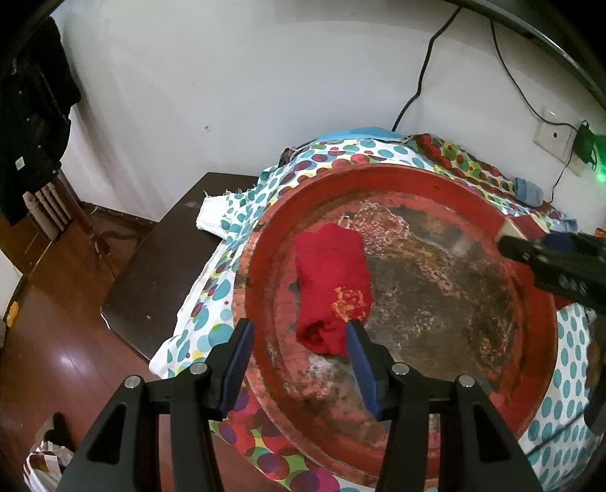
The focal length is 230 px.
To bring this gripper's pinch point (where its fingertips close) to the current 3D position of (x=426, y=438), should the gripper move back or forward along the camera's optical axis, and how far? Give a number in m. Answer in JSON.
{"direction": "back", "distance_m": 0.089}

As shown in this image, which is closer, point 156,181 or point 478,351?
point 478,351

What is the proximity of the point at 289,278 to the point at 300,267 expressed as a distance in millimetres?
47

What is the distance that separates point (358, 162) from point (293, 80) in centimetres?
23.6

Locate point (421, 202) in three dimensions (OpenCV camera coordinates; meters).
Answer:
(0.161, -0.077, 0.268)

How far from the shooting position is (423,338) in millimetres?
169

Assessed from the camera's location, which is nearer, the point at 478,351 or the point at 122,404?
the point at 122,404

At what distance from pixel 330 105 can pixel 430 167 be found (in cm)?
22.0

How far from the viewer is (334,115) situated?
382mm

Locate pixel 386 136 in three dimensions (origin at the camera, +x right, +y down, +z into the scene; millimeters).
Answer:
(142, -203, 320)

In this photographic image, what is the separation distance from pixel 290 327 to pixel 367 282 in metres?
0.071

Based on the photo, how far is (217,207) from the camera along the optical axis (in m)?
0.500

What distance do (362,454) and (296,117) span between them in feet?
1.721

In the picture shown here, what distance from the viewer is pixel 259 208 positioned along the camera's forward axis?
0.358 metres

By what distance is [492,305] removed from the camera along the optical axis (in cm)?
17.6

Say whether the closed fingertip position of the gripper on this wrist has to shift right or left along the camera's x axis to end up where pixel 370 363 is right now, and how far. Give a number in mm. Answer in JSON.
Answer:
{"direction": "right", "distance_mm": 27}

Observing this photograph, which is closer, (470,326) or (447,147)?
(470,326)

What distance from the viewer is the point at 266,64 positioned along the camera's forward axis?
33.0 cm

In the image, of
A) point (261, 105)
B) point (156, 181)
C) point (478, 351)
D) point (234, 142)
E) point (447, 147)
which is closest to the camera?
point (478, 351)

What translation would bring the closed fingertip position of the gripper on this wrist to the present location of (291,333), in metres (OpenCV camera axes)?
(-0.006, 0.023, 0.050)

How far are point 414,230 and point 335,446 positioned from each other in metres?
0.228

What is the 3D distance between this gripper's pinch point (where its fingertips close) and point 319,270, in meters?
0.043

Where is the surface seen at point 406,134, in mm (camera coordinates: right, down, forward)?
(200, -234, 352)

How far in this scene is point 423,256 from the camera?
21.9cm

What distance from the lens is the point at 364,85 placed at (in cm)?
31.3

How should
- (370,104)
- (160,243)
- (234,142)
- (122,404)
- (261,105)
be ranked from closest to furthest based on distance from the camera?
(122,404) → (370,104) → (261,105) → (160,243) → (234,142)

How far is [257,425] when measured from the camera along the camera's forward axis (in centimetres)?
13.6
